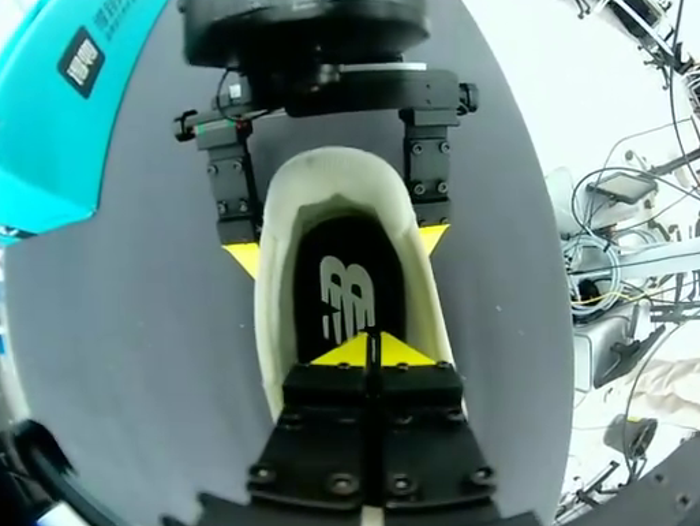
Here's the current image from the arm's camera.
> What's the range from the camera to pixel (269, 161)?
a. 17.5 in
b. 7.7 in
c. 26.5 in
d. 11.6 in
b
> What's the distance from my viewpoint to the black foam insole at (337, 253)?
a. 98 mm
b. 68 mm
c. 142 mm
c
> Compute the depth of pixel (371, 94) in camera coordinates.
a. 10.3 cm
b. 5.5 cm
a
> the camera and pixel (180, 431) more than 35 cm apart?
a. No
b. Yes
a
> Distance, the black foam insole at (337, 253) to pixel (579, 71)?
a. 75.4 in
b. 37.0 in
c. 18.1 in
a
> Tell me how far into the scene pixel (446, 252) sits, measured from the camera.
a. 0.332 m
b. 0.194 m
b
